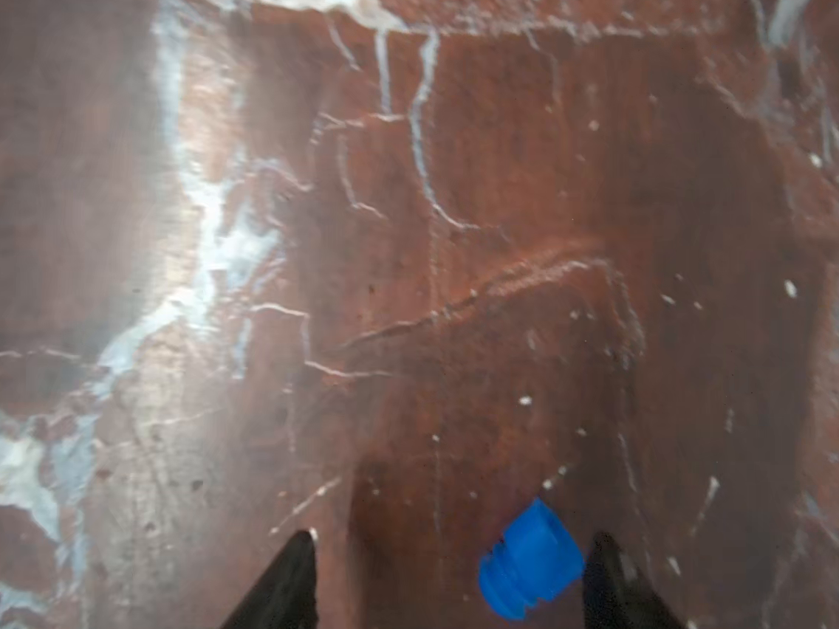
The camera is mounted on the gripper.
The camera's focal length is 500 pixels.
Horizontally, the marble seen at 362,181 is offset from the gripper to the left.
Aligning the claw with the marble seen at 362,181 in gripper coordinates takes 2.0cm to the left and 5.4cm up.
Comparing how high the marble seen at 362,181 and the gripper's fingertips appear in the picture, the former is higher.
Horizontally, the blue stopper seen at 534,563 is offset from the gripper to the right.
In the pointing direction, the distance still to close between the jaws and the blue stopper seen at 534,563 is 0.7cm.
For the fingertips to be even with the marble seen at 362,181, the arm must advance 4.8cm.
